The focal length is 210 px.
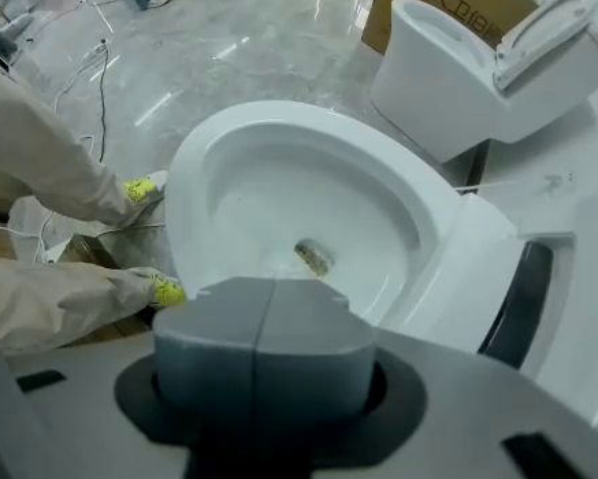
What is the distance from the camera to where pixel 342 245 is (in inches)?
17.78

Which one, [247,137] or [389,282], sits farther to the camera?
[389,282]

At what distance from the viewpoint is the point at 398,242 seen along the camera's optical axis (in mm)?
377

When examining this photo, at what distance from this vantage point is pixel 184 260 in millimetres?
230

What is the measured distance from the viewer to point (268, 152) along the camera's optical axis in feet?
1.05

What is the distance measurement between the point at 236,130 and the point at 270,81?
0.67m

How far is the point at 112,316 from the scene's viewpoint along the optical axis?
34.4 cm

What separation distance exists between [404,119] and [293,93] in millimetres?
453

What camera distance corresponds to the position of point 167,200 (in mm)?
234

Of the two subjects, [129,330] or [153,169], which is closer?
[129,330]

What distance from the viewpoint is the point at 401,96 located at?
24.07 inches

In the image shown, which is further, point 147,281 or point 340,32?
point 340,32

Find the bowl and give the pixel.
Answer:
(201, 163)

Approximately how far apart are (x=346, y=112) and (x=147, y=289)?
2.999ft

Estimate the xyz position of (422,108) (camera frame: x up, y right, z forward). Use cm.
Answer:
(44.1, 45.0, 59.8)

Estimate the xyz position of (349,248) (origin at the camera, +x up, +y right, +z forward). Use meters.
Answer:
(-0.020, 0.108, 0.443)

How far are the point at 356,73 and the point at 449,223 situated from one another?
0.88 meters

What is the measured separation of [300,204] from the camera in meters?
0.41
